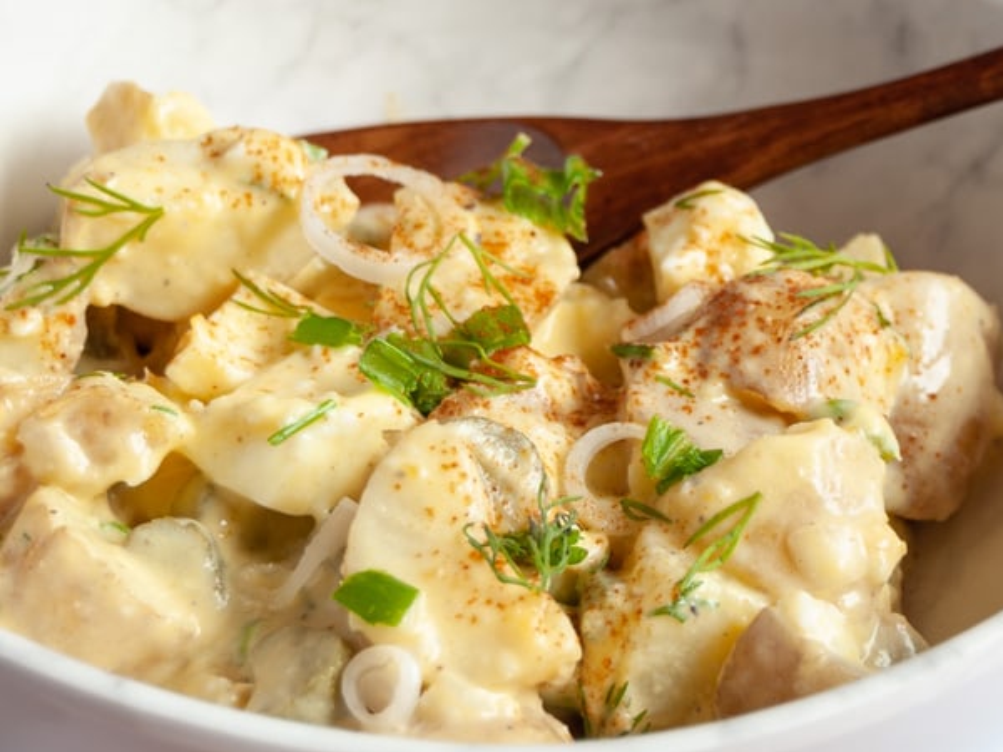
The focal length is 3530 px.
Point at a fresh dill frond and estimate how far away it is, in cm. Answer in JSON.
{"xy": [823, 269], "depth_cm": 44.2}
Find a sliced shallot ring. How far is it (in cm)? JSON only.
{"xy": [368, 251], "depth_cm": 43.8}
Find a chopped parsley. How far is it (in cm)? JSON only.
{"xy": [540, 189], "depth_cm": 45.5}
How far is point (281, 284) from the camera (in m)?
0.435
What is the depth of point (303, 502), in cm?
40.5
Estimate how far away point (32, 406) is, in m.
0.414
